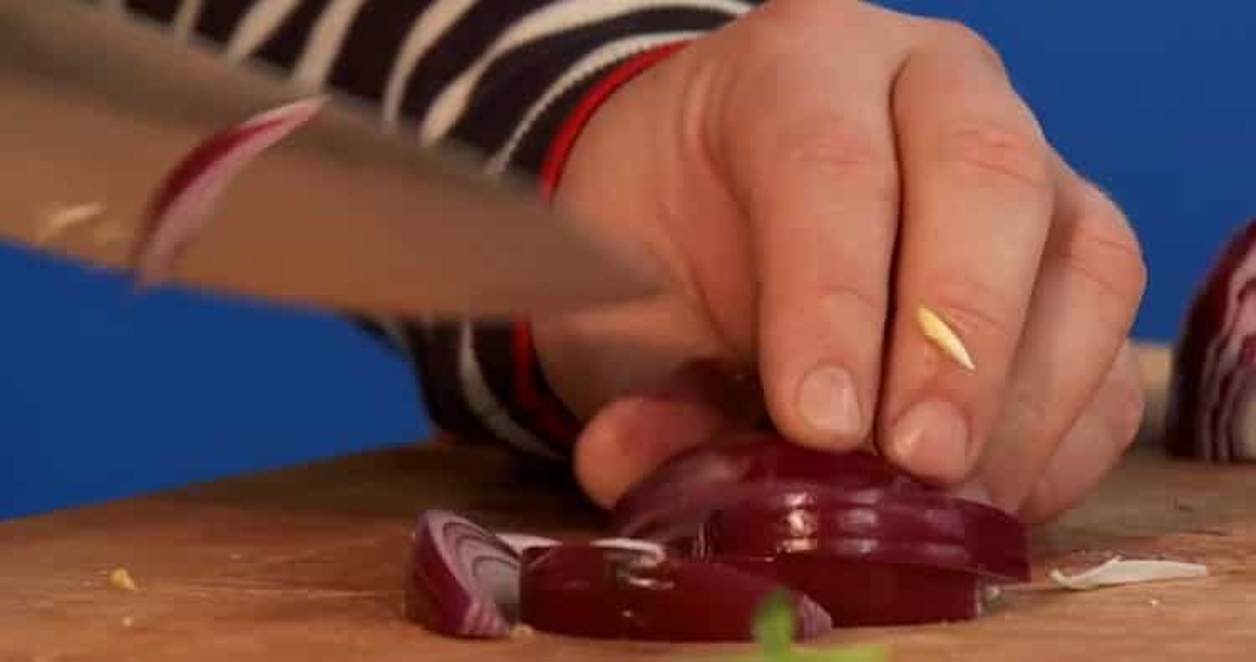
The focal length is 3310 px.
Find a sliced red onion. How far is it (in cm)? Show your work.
Location: (869, 530)
Edges: (705, 523), (1027, 543)
Size in pixels = sqrt((1027 - 705)^2 + (543 - 523)^2) = 323 px
True size: about 4.7 cm
Depth = focal length * true size / size in pixels = 3310 * 4.7 / 323 = 48.2 cm
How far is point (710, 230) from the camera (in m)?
0.58
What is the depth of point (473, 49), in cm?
67.7
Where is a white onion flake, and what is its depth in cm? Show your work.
Location: (1127, 574)
Edges: (1052, 579), (1206, 567)
Size in pixels = sqrt((1206 - 1052)^2 + (579 - 567)^2) = 154 px
True size: about 2.3 cm
Depth = focal length * true size / size in pixels = 3310 * 2.3 / 154 = 49.4 cm
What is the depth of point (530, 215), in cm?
45.7
